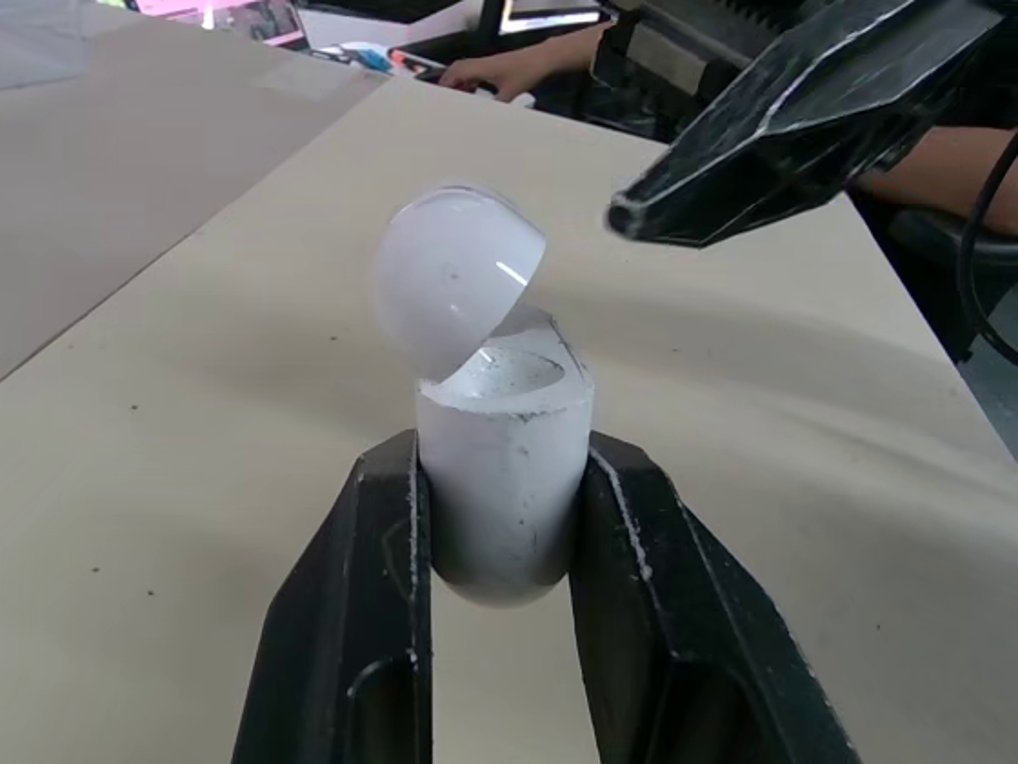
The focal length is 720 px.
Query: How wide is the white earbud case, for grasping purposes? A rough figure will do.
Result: 19 mm
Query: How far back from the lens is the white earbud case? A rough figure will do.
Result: 75 mm
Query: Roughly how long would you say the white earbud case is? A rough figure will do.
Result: 47 mm
